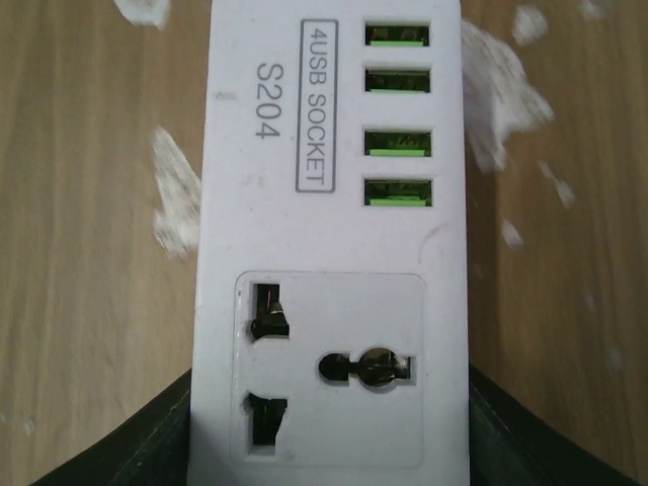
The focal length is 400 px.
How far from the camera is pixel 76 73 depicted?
0.108 m

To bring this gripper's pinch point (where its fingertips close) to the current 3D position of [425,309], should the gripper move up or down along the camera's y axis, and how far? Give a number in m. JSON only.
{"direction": "up", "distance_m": 0.021}

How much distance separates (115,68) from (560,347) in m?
0.138

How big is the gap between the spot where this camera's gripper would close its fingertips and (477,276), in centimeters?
4.6

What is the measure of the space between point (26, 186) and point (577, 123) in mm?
148

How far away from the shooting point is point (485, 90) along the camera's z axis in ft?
0.344

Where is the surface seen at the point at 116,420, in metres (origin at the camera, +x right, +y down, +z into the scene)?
(-0.052, 0.044, 0.099)

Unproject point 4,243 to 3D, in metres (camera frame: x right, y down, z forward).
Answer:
(-0.085, 0.000, 0.104)

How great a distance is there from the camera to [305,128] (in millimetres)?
78

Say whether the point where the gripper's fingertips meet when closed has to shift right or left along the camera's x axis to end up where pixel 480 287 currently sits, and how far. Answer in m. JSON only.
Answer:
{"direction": "right", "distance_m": 0.039}

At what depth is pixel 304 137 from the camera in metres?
0.077

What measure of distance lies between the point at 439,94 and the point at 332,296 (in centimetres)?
4.6

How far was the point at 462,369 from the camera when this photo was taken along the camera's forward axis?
0.072 metres

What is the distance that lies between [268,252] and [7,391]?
83 mm

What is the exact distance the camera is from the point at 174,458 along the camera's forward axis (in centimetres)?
7.0

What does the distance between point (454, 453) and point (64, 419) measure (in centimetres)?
9.4

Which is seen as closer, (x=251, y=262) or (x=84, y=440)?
(x=251, y=262)

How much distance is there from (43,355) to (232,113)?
80mm

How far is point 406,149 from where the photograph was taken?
0.083 meters

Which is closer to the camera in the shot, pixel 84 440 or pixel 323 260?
pixel 323 260

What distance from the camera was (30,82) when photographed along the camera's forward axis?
0.108 m

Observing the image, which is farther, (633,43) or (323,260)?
(633,43)

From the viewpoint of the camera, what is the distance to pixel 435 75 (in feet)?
0.263

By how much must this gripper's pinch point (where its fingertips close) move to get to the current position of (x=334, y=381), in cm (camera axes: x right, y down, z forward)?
(0.1, -0.8, -2.3)

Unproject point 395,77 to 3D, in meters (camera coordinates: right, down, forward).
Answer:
(0.015, -0.035, 0.083)
